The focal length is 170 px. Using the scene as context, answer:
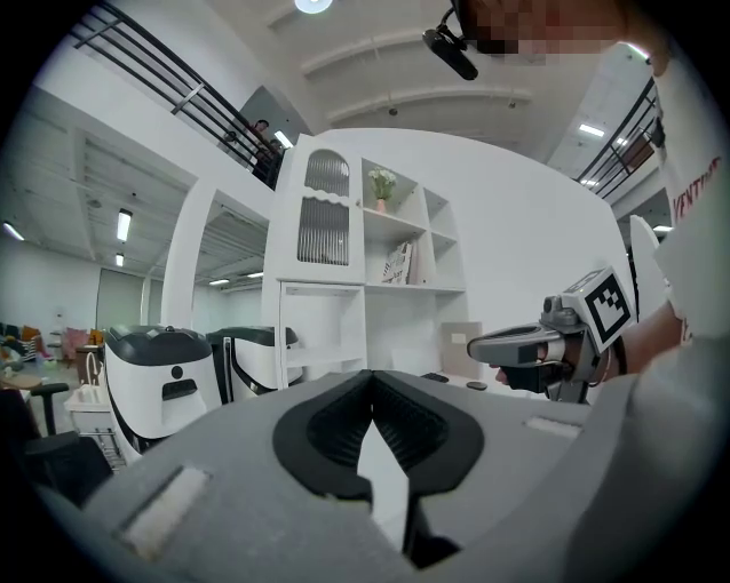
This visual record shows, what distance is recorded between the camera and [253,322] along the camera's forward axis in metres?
4.808

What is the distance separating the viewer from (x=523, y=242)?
2.338ft

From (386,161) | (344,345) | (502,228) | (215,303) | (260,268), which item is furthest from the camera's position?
(215,303)

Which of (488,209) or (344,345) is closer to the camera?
(344,345)

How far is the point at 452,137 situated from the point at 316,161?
131.3cm

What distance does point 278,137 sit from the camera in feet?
8.355

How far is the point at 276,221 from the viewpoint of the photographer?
188.3 cm

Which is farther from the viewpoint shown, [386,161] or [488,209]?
[386,161]

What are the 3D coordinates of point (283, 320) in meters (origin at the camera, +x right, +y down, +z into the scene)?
(-0.244, 0.088, 0.485)

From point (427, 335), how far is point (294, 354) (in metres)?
0.878

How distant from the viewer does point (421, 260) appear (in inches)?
35.15

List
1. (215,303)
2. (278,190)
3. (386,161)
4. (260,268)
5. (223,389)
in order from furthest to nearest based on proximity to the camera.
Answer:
(215,303) > (260,268) > (278,190) > (386,161) > (223,389)

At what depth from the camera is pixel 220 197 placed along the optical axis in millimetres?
1371

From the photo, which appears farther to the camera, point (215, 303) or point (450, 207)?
point (215, 303)

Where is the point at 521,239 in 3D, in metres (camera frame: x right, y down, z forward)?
(0.846, -0.279, 0.721)

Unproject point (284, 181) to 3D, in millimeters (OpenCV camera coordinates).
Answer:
(-1116, -1522, 2011)

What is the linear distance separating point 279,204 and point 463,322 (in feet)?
7.690

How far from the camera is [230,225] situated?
2.284 m

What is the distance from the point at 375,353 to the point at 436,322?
0.464 m

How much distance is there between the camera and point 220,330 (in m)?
1.071

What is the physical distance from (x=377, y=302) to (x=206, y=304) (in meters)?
6.541

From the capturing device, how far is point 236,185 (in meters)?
1.455

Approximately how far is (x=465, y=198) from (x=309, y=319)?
1.588 m
